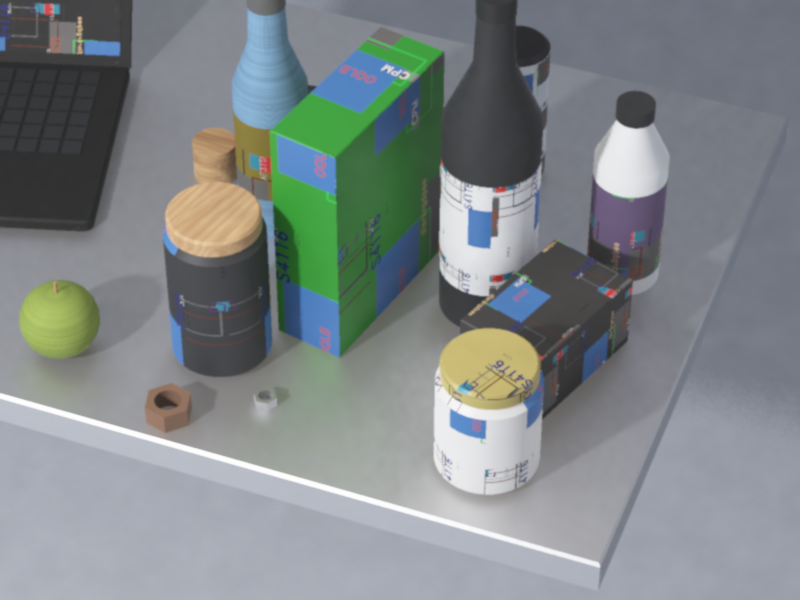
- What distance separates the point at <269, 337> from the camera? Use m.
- 1.93 metres
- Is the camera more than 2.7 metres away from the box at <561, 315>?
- no
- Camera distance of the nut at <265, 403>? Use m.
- 1.90 metres
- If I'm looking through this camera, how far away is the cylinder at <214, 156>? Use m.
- 2.07 metres
